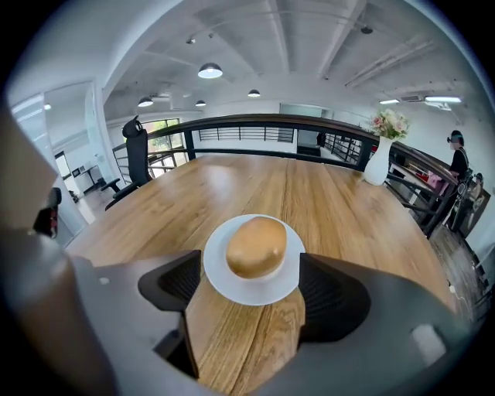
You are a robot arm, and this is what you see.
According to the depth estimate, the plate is 4.6 inches from the camera.
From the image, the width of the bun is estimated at 2.6 inches.
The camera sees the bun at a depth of 4.9 inches.
